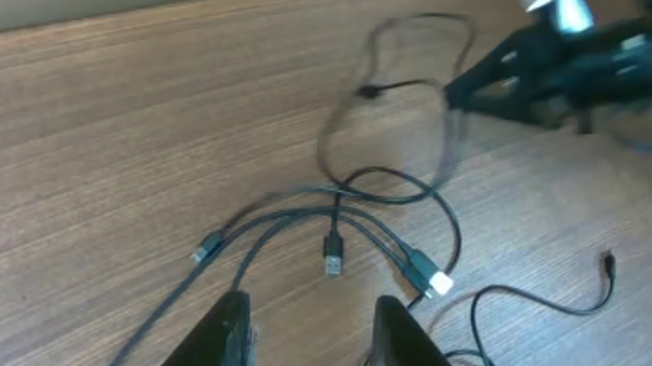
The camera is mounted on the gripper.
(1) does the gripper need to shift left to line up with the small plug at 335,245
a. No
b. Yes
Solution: a. No
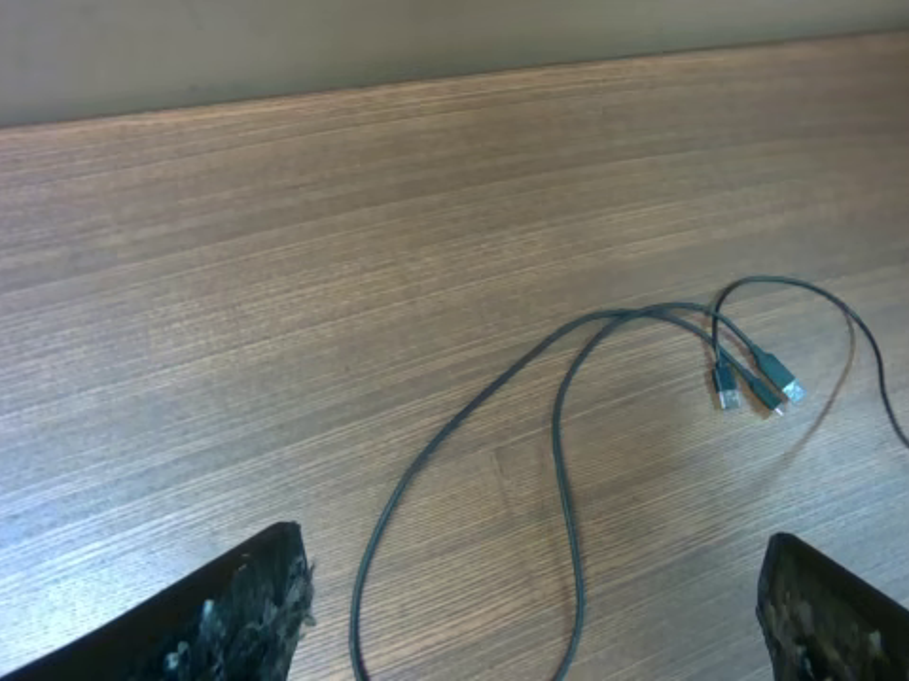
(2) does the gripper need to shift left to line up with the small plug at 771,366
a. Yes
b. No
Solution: b. No
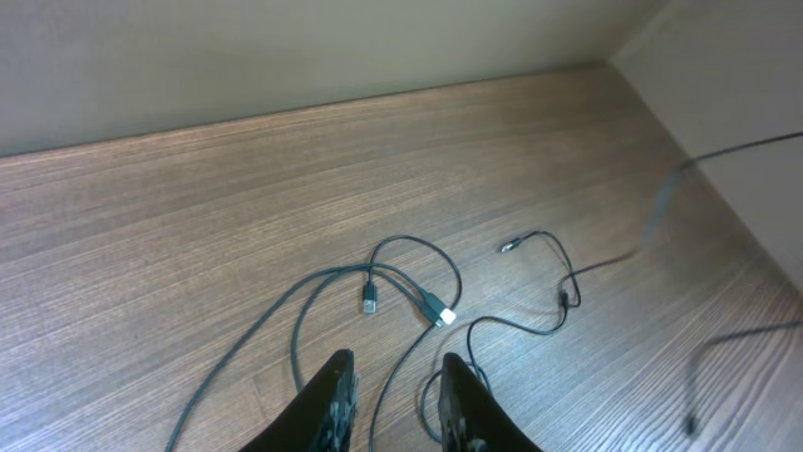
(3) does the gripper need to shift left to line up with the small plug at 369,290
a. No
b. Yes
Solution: b. Yes
